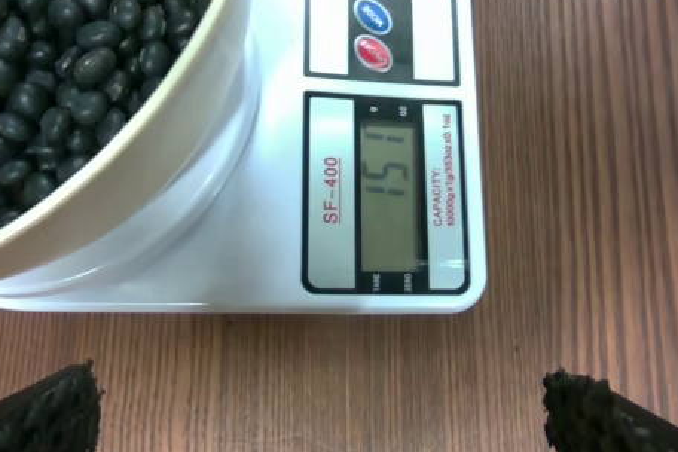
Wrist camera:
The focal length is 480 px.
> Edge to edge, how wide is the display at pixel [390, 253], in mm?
From the image, the width of the display at pixel [390, 253] is estimated at 20 millimetres.
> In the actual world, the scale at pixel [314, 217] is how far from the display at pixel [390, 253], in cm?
The actual distance between the scale at pixel [314, 217] and the display at pixel [390, 253] is close to 2.7 centimetres.
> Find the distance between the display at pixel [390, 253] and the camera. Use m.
The camera is separated from the display at pixel [390, 253] by 0.158 metres.
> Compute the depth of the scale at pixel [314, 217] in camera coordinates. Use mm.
Looking through the camera, the scale at pixel [314, 217] is about 156 millimetres away.
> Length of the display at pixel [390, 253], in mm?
The real-world length of the display at pixel [390, 253] comes to approximately 50 millimetres.
